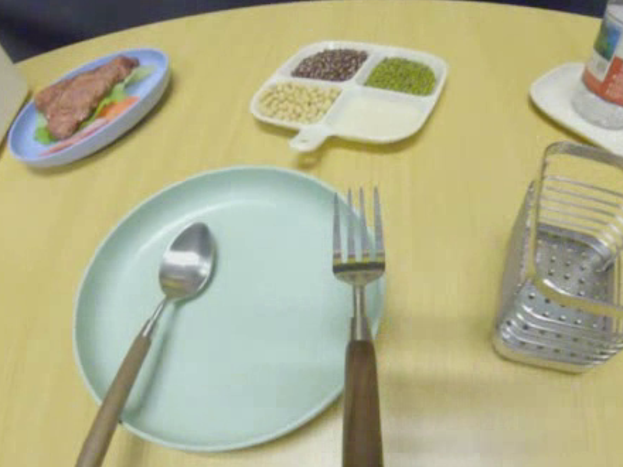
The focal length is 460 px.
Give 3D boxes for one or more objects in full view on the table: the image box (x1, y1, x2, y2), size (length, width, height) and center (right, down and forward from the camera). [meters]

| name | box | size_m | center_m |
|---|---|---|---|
| light green plate | [74, 167, 351, 451] | [0.217, 0.186, 0.029] | [-0.072, 0.042, 0.290] |

